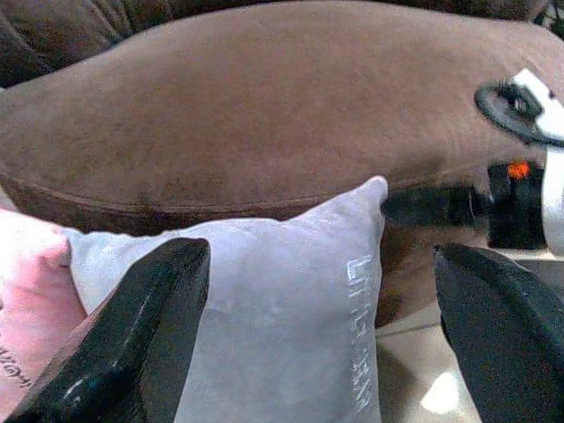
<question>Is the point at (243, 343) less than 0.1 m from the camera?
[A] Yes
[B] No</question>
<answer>[B] No</answer>
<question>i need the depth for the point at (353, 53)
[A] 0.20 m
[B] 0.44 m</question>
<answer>[B] 0.44 m</answer>
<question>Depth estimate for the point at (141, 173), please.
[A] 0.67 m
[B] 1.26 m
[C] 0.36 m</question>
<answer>[C] 0.36 m</answer>
